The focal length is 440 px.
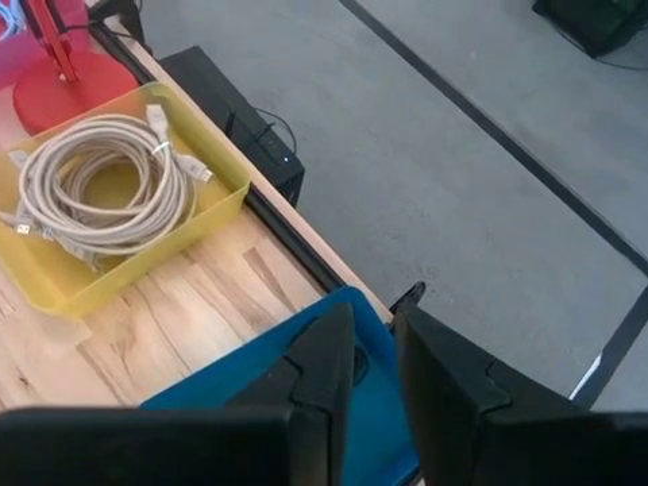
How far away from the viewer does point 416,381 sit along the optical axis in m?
0.086

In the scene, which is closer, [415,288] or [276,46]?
[415,288]

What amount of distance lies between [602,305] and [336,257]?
4.935ft

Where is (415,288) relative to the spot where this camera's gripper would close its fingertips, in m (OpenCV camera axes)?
(0.093, 0.033, 0.399)

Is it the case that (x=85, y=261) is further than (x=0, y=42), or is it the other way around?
(x=0, y=42)

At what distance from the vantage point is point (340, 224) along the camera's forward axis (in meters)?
1.576

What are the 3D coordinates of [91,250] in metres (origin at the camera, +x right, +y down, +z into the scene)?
(-0.232, 0.007, 0.442)

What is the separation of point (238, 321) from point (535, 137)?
6.122ft

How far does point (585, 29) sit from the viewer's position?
7.260 feet

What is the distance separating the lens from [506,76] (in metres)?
2.080

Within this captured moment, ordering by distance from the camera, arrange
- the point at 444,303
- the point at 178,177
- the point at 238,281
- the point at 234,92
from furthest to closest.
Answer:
the point at 444,303 > the point at 234,92 > the point at 238,281 > the point at 178,177

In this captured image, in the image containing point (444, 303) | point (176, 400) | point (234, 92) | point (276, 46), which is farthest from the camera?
point (276, 46)

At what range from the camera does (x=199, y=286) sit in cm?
51.0

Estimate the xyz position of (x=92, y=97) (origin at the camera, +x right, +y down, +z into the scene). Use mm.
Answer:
(-292, -183, 560)

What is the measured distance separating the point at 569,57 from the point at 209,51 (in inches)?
70.82

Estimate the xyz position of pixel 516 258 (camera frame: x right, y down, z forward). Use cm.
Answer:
(73.0, 5.9, 163.7)

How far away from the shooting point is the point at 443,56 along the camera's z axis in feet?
6.756

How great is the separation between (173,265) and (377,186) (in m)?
1.239

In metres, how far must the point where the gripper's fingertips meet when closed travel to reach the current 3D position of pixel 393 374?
0.406

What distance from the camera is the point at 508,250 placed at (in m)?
1.649

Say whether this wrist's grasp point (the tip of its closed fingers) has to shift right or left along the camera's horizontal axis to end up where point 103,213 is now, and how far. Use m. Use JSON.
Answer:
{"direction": "left", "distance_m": 0.232}

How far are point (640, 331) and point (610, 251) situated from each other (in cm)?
32.8

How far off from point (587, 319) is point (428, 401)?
5.887 feet

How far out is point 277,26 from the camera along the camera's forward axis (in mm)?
1947

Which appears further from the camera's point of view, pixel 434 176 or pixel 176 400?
pixel 434 176

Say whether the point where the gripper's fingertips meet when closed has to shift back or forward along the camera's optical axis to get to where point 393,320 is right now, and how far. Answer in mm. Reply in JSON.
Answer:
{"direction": "forward", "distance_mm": 386}

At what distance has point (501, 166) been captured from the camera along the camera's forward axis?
71.76 inches
